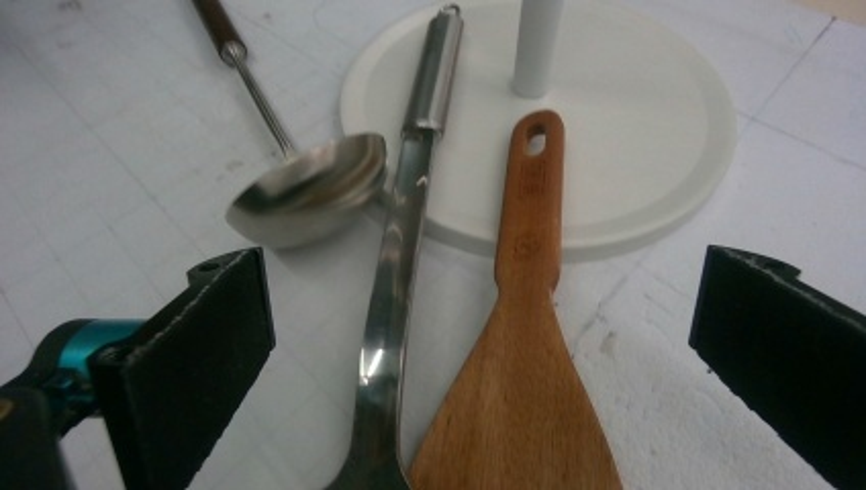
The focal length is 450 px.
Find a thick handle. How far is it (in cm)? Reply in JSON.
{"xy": [434, 76], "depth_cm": 23.3}
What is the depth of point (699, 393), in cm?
15.9
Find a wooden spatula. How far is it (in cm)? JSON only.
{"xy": [515, 435], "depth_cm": 14.4}
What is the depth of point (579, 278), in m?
0.187
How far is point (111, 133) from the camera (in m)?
0.250
